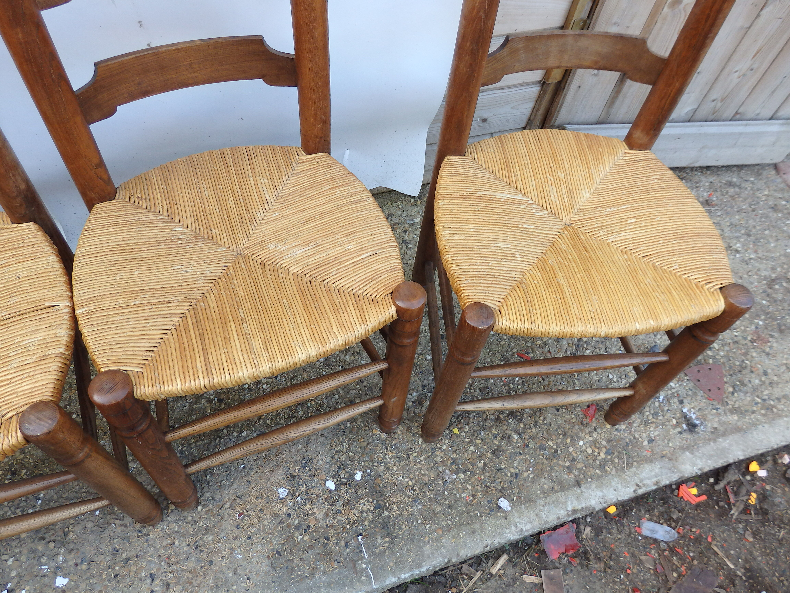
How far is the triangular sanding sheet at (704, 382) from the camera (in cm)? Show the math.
Opposite edges: (684, 372), (723, 372)
Physical size ≈ 8.5 cm
Size in the image = 723 - 684 = 39 px
Focal length ≈ 570 px
Depth = focal length * physical size / size in the image = 570 * 8.5 / 39 = 124.2 cm
